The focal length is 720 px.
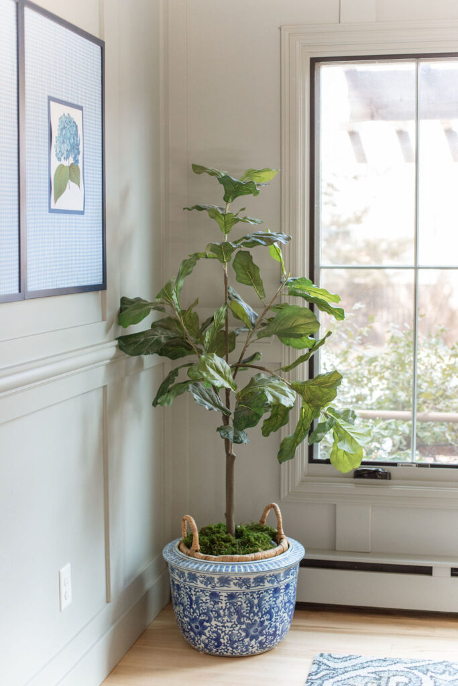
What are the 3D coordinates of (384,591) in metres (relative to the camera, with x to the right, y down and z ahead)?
(0.60, 0.95, 2.76)

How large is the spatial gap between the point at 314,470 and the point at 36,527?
130 centimetres

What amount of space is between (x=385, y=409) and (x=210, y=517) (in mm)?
815

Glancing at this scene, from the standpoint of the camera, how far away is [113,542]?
2340 mm

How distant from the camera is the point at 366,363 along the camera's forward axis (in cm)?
281

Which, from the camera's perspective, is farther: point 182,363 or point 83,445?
point 182,363

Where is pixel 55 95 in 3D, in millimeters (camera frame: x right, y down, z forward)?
(-449, -641, 1865)

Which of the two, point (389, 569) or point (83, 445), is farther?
point (389, 569)

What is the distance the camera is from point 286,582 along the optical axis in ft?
7.83

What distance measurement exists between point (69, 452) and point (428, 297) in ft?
4.89

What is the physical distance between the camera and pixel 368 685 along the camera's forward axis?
86.7 inches

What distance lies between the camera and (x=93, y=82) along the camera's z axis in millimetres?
2098

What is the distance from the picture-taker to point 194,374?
83.5 inches

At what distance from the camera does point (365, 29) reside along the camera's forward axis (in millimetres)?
2656

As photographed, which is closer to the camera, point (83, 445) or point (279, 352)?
point (83, 445)

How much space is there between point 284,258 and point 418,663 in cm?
149

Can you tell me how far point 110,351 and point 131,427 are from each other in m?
0.37

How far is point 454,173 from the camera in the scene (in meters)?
2.70

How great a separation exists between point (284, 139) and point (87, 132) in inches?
36.4

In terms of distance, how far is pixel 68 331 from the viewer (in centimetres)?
199

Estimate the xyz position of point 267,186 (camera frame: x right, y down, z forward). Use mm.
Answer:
(149, -600, 2766)
